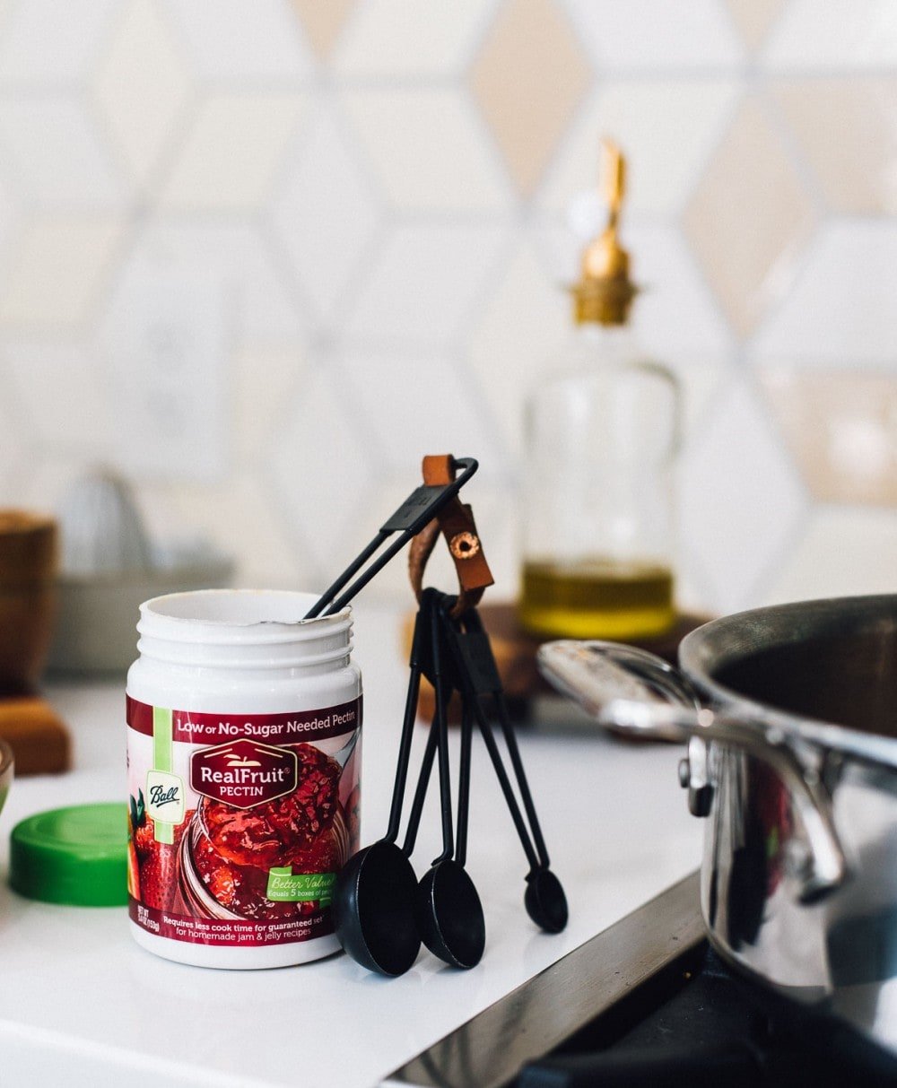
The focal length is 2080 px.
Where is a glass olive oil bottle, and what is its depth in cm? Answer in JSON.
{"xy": [602, 464], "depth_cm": 113.7}
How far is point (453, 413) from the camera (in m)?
1.336
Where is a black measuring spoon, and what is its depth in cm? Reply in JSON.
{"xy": [385, 862], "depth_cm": 70.7}
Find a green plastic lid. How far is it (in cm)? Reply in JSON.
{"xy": [72, 856], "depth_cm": 75.4}
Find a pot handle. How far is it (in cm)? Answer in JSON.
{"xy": [702, 729], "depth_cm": 59.9}
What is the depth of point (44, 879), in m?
0.759
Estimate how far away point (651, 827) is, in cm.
87.7
